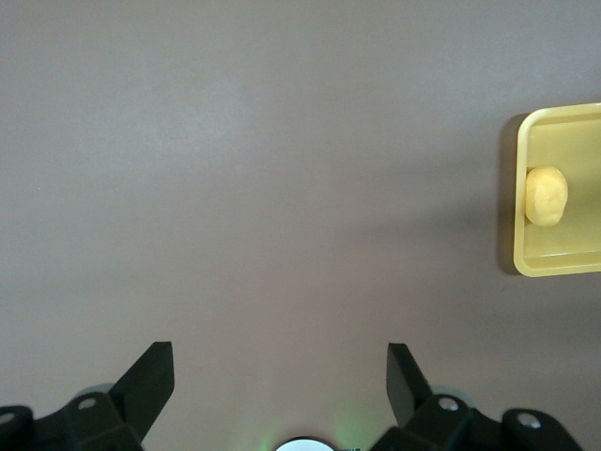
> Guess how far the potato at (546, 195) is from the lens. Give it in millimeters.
Somewhere near 539mm.
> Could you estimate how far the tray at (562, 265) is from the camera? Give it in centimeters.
Roughly 58.7cm from the viewpoint.
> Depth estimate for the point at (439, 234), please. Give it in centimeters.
It's 59.7cm away.
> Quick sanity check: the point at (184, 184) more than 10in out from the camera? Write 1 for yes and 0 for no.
1
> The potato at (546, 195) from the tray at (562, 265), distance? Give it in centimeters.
~13.3cm
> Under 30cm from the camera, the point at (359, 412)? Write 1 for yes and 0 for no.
0
